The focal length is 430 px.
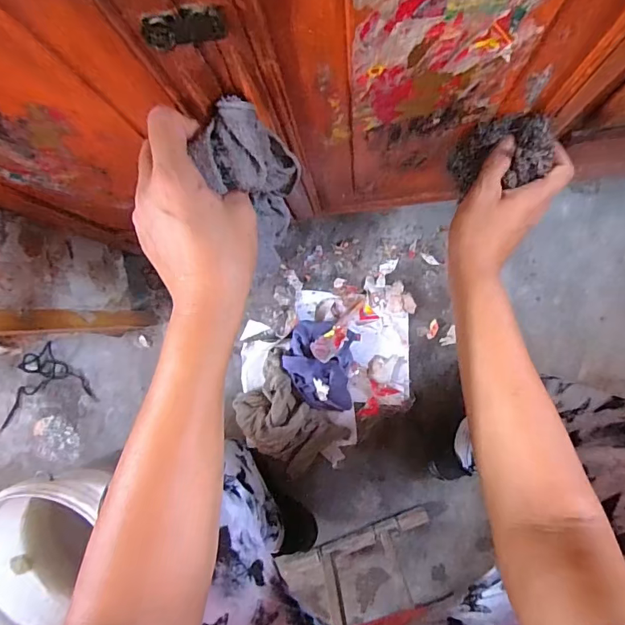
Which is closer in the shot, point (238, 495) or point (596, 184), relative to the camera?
point (238, 495)

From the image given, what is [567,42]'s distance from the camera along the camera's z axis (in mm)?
295

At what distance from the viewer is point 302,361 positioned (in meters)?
0.767

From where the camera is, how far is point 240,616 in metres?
0.353

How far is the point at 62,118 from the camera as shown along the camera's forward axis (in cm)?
34.2

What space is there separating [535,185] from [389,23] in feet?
0.640

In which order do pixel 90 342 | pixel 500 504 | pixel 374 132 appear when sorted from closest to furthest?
pixel 500 504, pixel 374 132, pixel 90 342

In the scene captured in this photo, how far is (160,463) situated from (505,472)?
267mm

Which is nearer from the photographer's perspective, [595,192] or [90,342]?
[595,192]

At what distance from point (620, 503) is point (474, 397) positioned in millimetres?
146

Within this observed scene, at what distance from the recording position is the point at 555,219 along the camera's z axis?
78.1 cm

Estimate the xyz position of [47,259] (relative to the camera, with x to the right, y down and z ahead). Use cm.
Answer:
(-34.2, -6.5, 60.4)

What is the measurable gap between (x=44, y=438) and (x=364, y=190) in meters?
0.777

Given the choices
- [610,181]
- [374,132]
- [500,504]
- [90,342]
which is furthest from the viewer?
[90,342]

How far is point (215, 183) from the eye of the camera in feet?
1.023

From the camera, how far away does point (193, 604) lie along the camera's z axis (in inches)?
11.61

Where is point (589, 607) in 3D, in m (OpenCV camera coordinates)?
(0.168, 0.179, 0.236)

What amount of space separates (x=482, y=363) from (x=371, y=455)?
49.7 centimetres

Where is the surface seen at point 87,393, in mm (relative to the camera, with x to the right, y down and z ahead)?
(-433, 162, 870)

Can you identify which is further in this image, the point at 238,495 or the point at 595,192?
the point at 595,192

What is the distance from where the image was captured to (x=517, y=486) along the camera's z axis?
329 millimetres

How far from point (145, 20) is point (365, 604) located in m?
0.915

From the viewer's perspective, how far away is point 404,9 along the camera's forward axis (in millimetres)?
252
